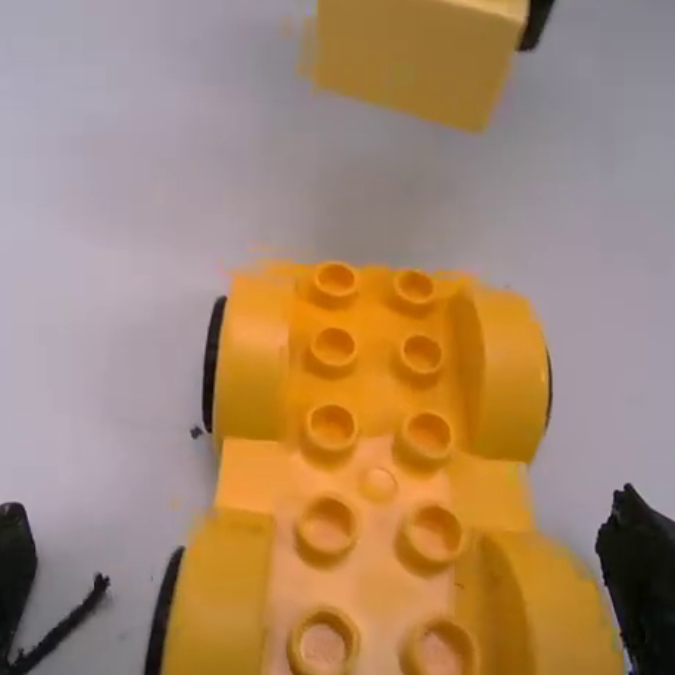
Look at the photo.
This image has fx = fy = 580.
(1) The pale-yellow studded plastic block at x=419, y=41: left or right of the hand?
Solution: Pretty sure it's right.
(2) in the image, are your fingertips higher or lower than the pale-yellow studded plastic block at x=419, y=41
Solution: The fingertips are lower in the image.
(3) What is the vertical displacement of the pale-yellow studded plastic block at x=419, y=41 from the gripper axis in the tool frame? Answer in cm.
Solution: Just 7.4 centimeters up.
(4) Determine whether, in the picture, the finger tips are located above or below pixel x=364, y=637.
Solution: The finger tips appear above pixel x=364, y=637 in the picture.
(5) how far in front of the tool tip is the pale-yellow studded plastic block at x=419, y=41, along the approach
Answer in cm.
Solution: Estimated 3.0 centimeters.
